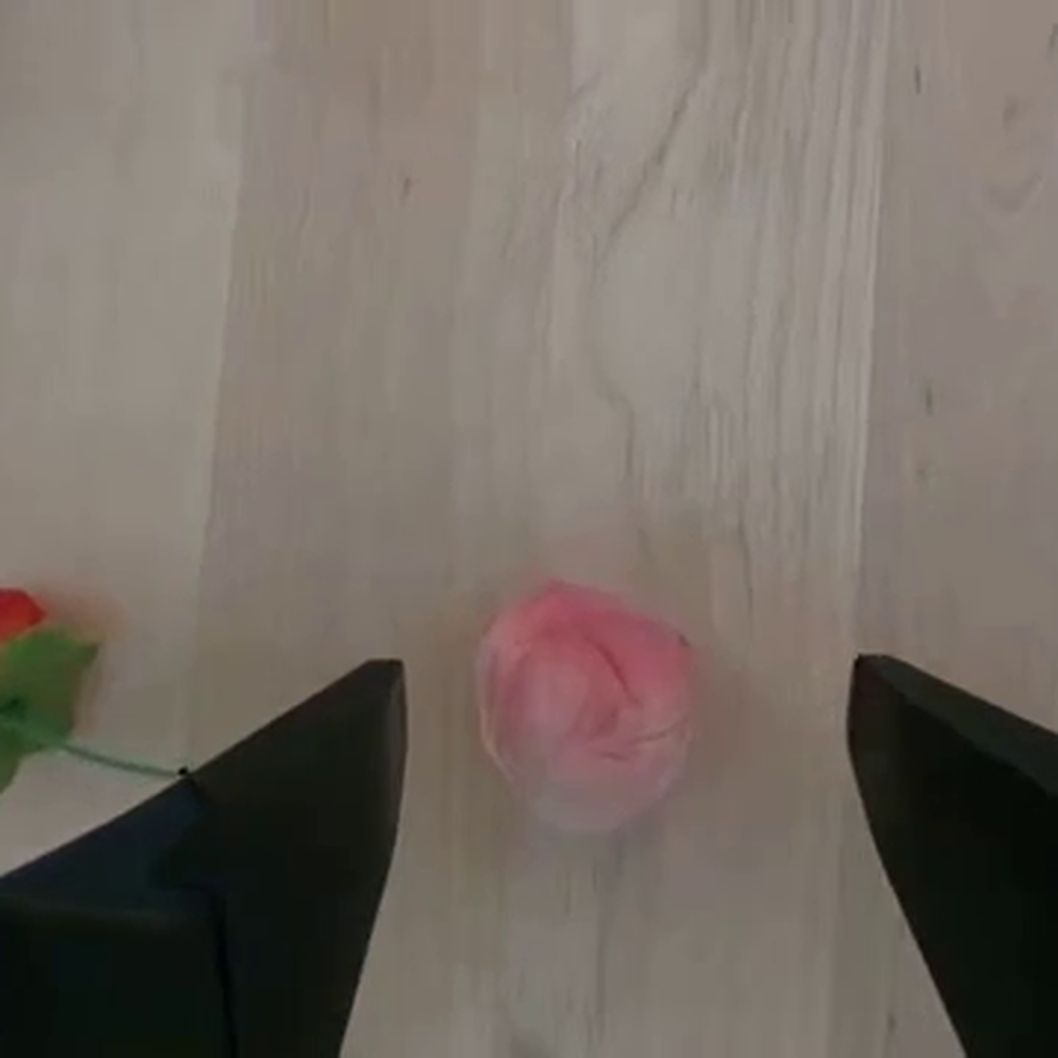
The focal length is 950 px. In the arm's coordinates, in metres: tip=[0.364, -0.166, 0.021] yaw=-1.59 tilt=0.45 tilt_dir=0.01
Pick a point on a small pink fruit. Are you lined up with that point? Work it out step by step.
Small pink fruit: pixel (586, 700)
Going straight down, the gripper lands at: (618, 694)
Gap right in the image ≈ -0.004 m
Gap up in the image ≈ -0.001 m
Image right, in the arm's axes = (cos(yaw), sin(yaw)) = (cos(-1.59), sin(-1.59)) = (-0.019, -1.000)
Image up, in the arm's axes = (-sin(yaw), cos(yaw)) = (1.000, -0.019)
Move = gap right × image right + gap up × image up = -0.004 × (-0.019, -1.000) + (-0.001) × (1.000, -0.019) = (-0.001, 0.004) m
New position = tip + move = (0.364, -0.166) + (-0.001, 0.004) = (0.363, -0.162) m
Distance to move = √((-0.001)² + 0.004²) = 0.004 m
Lined up (within 0.02 m)? 0.004 < 0.02, so yes
